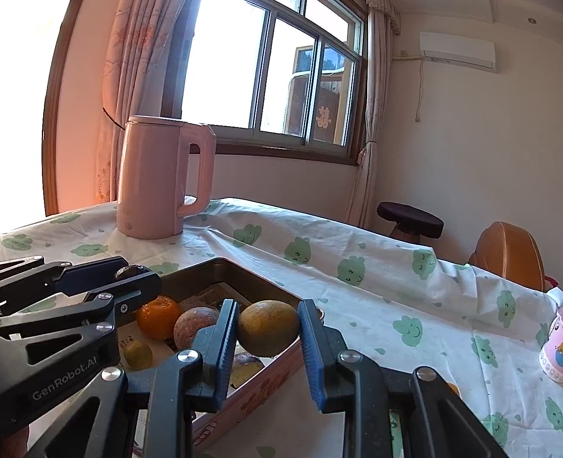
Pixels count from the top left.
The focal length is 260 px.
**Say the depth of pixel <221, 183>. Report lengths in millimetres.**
Around 1363 millimetres.

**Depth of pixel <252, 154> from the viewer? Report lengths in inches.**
Around 57.0 inches.

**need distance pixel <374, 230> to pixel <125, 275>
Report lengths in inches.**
Around 96.8 inches.

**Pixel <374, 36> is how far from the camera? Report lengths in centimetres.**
Around 175.0 centimetres.

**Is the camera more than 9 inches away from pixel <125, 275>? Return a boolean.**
False

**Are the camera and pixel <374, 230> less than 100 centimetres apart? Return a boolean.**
False

